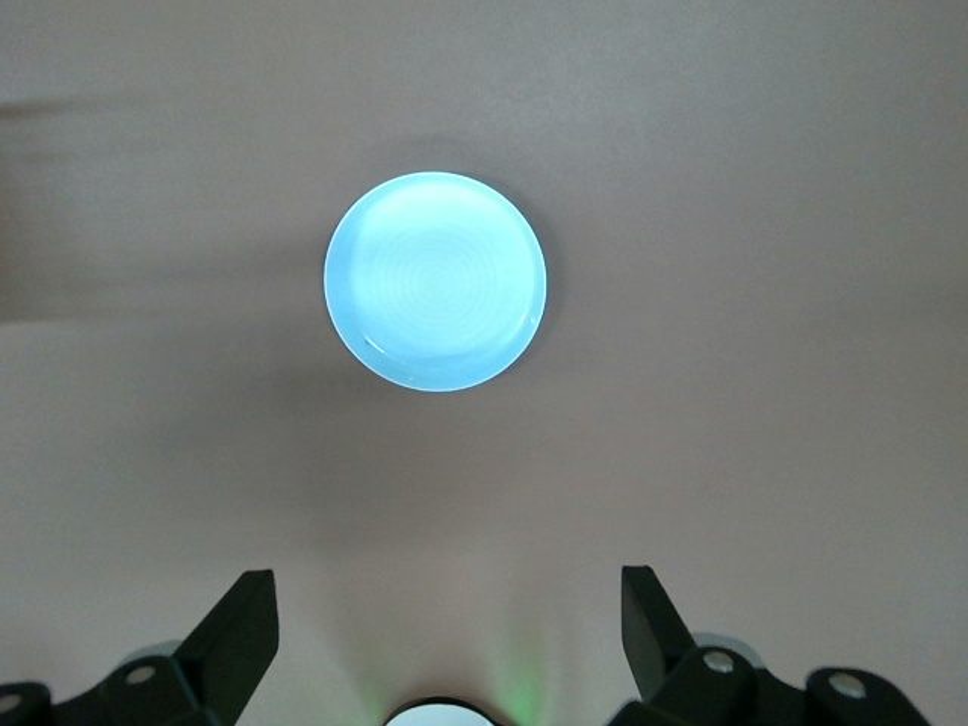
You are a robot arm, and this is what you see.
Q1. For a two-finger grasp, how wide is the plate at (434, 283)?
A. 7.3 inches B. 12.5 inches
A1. A

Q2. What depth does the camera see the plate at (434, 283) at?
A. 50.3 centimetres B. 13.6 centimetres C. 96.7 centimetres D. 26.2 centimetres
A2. A

